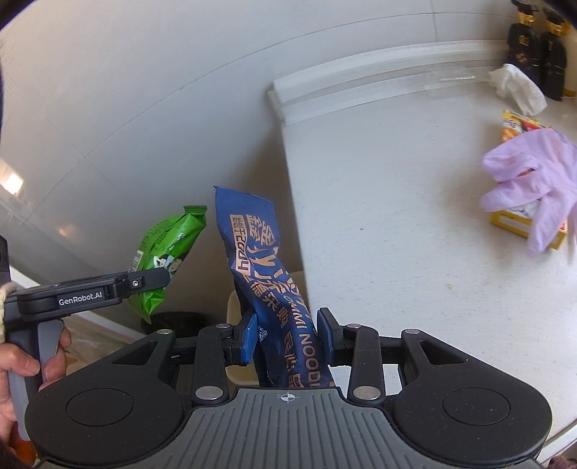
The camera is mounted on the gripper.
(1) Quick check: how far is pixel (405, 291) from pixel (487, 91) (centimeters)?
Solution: I get 33.7 centimeters.
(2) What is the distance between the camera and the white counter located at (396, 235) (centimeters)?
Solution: I'd say 21.2 centimeters.
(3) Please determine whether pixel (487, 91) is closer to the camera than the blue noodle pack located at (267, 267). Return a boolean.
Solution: false
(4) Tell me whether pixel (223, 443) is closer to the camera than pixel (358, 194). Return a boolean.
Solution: true
